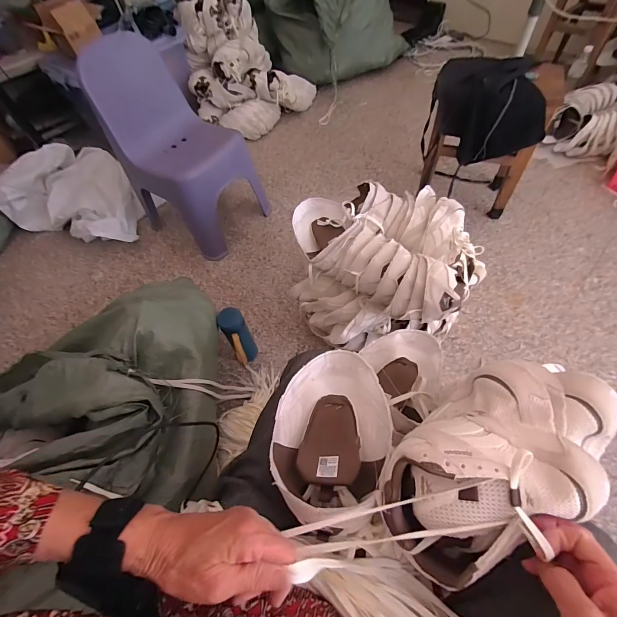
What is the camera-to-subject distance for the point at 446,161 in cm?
138.7

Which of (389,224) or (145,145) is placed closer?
(389,224)

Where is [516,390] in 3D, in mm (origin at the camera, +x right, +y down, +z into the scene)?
(225, 89, 350)

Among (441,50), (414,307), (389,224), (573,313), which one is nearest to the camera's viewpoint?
(414,307)

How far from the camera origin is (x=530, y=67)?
0.963 m

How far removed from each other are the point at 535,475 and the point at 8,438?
1041 mm

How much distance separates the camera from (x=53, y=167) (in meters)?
1.183

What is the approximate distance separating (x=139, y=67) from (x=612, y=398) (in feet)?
4.105

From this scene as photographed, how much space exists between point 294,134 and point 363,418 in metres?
1.497

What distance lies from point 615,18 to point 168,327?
6.900ft

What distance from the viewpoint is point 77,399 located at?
1.793 ft

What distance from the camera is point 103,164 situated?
1.194 m

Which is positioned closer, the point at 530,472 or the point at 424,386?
the point at 530,472

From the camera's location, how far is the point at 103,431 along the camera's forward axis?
0.552 metres

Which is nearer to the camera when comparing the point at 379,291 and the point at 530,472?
the point at 530,472

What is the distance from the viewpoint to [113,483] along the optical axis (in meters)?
0.543

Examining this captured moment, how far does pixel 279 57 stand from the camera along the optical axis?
5.489ft

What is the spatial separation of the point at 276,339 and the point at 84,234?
804 millimetres

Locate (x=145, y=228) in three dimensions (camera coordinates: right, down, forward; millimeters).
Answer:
(-613, -300, 1211)

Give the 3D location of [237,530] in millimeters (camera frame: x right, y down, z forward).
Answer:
(-58, 182, 264)

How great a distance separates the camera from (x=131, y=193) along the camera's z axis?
1.209 m

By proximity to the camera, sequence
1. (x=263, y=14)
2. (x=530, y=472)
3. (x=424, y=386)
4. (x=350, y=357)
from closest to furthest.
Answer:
(x=530, y=472) → (x=350, y=357) → (x=424, y=386) → (x=263, y=14)

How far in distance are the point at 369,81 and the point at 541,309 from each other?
5.088 ft
